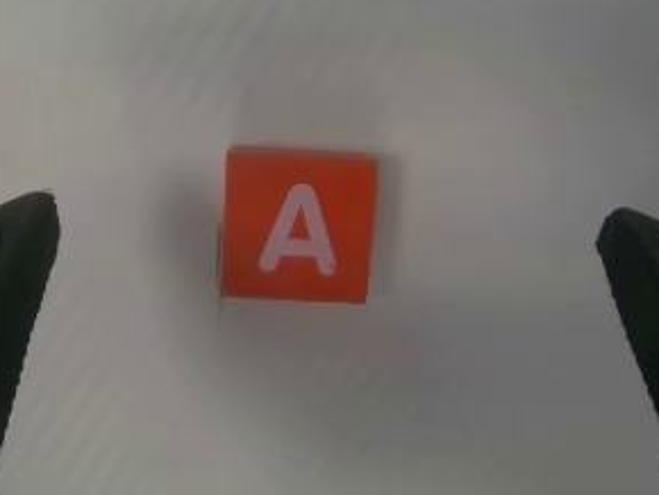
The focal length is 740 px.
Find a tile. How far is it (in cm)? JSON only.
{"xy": [303, 225], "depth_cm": 14.4}
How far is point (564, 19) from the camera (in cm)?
15.1
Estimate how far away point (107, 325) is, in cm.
16.2
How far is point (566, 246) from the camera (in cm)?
16.1
